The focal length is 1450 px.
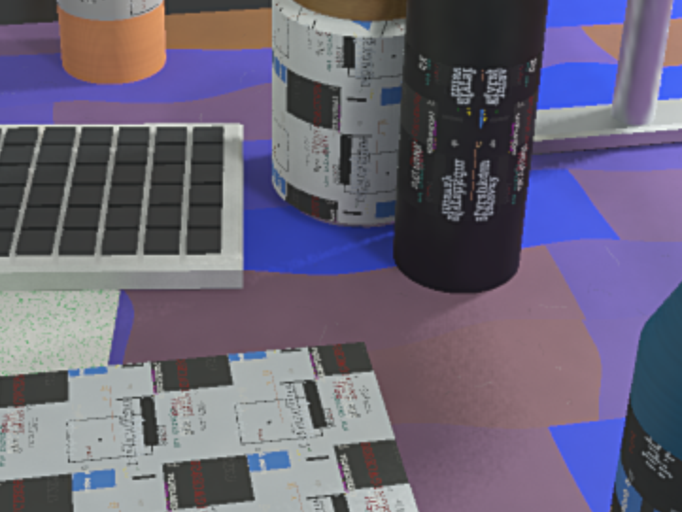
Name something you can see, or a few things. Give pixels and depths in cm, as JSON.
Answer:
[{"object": "book", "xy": [161, 490], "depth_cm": 53.4}]

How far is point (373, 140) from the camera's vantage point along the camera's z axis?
0.667m

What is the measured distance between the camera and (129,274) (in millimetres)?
648

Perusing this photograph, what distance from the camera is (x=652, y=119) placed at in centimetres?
77.0

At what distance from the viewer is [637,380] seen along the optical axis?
420 millimetres

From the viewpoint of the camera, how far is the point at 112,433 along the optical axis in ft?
1.831

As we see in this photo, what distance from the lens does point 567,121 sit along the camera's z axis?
30.24 inches

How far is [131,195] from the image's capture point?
688 millimetres
